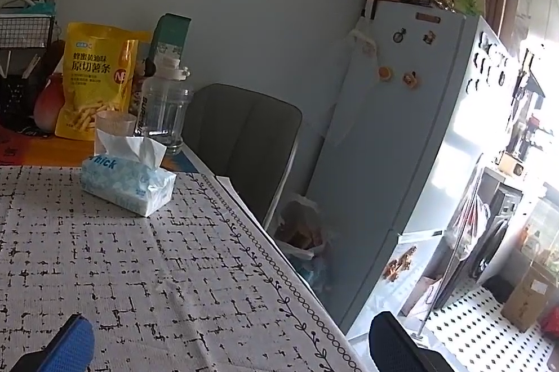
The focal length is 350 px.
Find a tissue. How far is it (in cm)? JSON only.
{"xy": [128, 175], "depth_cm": 53.1}
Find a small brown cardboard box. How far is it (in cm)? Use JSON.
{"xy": [519, 310], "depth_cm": 187.5}
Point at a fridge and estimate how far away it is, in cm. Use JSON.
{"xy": [422, 109], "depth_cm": 103.4}
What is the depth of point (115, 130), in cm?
64.7
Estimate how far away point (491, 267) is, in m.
2.104
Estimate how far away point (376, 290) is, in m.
1.289
